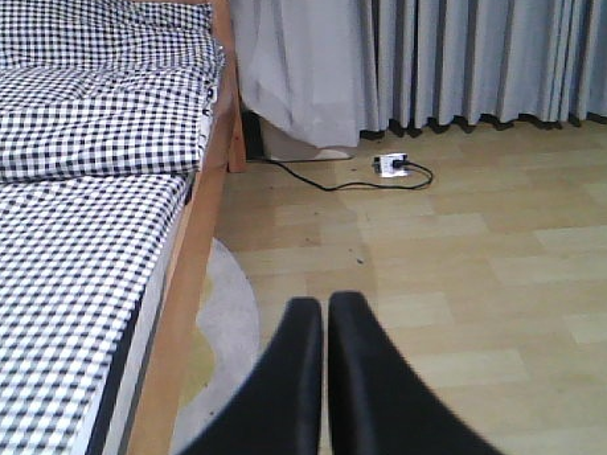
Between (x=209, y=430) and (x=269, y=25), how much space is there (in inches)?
85.57

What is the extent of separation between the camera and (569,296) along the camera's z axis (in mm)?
1623

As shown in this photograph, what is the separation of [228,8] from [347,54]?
42.2cm

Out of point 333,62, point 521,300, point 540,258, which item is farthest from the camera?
point 333,62

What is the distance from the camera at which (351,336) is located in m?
0.102

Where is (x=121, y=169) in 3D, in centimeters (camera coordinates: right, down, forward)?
(-33.8, -10.7, 122.8)

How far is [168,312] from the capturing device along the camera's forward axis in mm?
1064

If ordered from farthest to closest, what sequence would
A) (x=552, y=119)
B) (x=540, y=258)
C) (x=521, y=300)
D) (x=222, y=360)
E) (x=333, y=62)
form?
(x=552, y=119)
(x=333, y=62)
(x=540, y=258)
(x=521, y=300)
(x=222, y=360)

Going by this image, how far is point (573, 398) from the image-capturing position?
1.349 metres

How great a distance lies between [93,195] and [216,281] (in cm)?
62.5

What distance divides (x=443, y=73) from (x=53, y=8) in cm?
132.8

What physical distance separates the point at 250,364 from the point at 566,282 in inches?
32.32

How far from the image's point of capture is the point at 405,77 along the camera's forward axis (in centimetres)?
236.6

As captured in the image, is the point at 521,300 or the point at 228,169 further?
the point at 228,169

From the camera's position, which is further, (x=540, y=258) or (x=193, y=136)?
(x=540, y=258)

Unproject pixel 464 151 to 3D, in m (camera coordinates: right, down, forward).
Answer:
(0.585, -0.275, 2.356)

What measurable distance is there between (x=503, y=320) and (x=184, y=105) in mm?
882

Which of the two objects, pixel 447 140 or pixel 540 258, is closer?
pixel 540 258

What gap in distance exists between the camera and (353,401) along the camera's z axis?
87 mm

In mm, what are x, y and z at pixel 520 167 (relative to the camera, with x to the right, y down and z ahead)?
(741, -205, 2224)

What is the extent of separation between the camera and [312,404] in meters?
0.086

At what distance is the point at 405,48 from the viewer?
2313mm

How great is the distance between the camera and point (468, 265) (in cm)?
176.3
